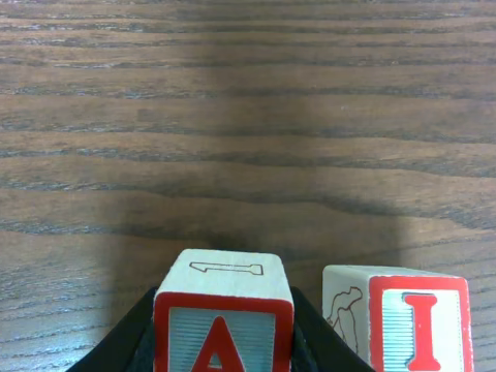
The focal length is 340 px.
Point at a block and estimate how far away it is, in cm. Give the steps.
Pixel: (222, 310)
Edge pixels: (154, 310), (292, 310)
Span in pixels = 292 − 154 = 138 px
Real span ≈ 3.0 cm
Distance = focal length × real span / span in pixels = 340 × 3.0 / 138 = 7.4 cm
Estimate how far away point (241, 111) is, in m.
0.124
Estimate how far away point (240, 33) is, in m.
0.129
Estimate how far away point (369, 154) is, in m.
0.127
